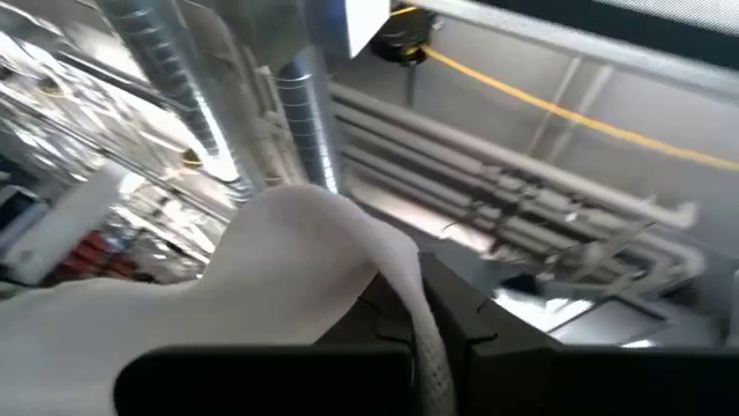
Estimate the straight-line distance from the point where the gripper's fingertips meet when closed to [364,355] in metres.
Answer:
0.077

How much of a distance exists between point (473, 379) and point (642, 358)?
0.026 metres

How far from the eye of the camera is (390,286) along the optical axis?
0.078 meters

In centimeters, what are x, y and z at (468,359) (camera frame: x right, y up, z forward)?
(1.5, -2.3, 5.7)

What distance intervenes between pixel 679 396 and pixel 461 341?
30mm

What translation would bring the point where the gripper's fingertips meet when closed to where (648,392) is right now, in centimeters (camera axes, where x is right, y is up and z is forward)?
(1.5, 0.1, -7.5)

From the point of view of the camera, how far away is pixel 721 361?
0.111ft

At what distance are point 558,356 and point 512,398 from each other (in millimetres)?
11

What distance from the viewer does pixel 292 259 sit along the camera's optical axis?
0.124m

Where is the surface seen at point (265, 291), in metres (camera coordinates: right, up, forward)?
(-0.037, -0.029, 0.128)

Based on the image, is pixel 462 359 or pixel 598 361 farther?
pixel 462 359

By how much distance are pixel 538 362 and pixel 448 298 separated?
0.034 m

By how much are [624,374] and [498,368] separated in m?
0.016

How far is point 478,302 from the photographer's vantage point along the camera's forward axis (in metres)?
0.072

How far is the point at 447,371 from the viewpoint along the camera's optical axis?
0.215 ft

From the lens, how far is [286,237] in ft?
0.408

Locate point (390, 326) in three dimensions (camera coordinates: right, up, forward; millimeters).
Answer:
(3, -20, 63)

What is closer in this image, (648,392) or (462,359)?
(648,392)

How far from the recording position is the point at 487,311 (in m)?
0.068

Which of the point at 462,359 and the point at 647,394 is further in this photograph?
the point at 462,359

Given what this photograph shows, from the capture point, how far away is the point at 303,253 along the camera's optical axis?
122 mm

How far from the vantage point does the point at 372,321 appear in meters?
0.064

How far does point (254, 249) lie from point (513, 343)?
0.097m
